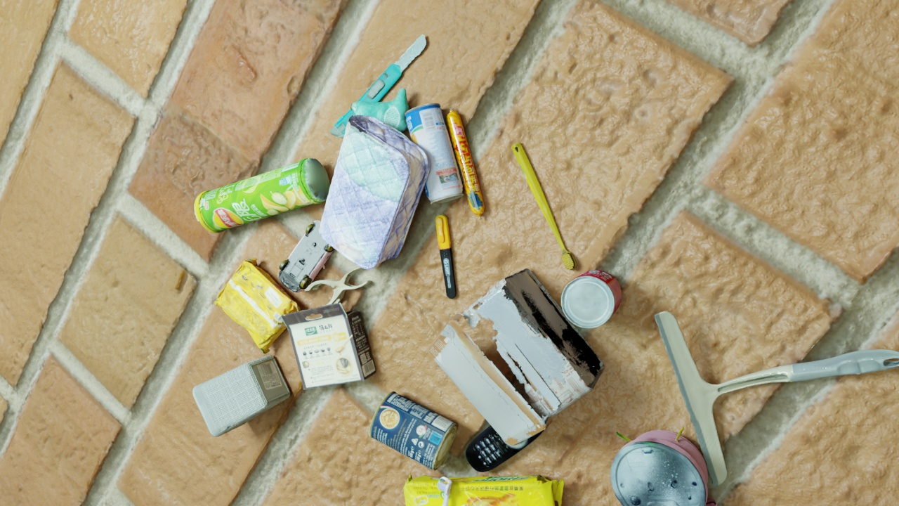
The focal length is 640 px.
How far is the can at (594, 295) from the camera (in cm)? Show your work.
Opposite edges: (560, 298), (621, 298)
Actual size ≈ 7.9 cm
Size in the image = 621 − 560 = 61 px
Distance = focal length × actual size / size in the image = 640 × 7.9 / 61 = 82.9 cm
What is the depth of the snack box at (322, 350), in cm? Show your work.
Opposite edges: (318, 306), (340, 383)
Actual size ≈ 12.4 cm
Size in the image = √((340 − 318)² + (383 − 306)²) = 80 px
Distance = focal length × actual size / size in the image = 640 × 12.4 / 80 = 99.2 cm
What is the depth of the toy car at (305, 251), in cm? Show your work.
Opposite edges: (320, 222), (279, 279)
Actual size ≈ 11.1 cm
Size in the image = √((320 − 279)² + (279 − 222)²) = 70 px
Distance = focal length × actual size / size in the image = 640 × 11.1 / 70 = 101.5 cm
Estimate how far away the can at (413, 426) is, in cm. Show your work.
Opposite edges: (376, 412), (449, 449)
Actual size ≈ 12.1 cm
Size in the image = √((449 − 376)² + (449 − 412)²) = 82 px
Distance = focal length × actual size / size in the image = 640 × 12.1 / 82 = 94.4 cm
